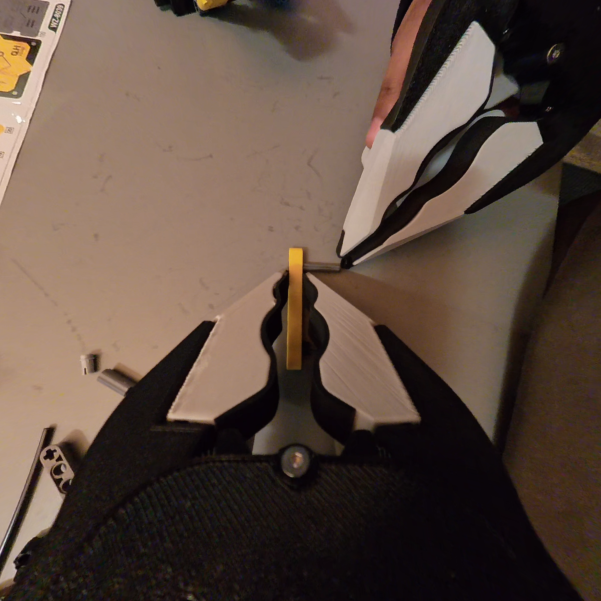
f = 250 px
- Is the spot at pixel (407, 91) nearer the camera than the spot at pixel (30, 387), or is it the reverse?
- The spot at pixel (407, 91).
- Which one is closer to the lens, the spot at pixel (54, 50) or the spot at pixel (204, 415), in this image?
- The spot at pixel (204, 415).
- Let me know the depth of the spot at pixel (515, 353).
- 6.2 inches.
